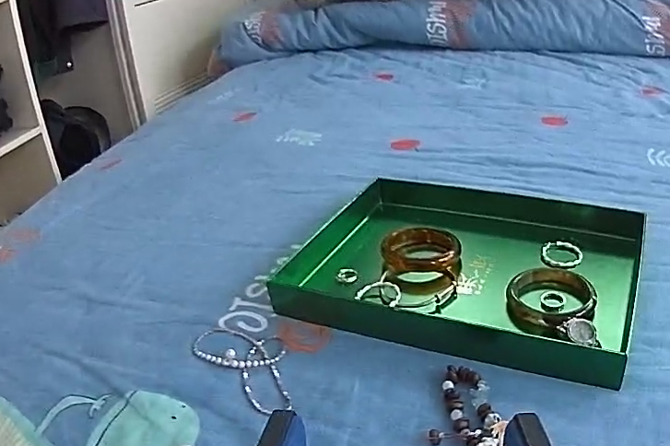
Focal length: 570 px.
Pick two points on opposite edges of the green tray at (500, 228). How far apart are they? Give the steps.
Actual size ≈ 30.5 cm
Edges: (299, 250), (634, 301)
Apparent size = √((634 − 299)² + (301 − 250)²) = 339 px
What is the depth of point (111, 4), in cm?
133.9
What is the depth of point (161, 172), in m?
0.83
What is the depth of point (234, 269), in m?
0.56
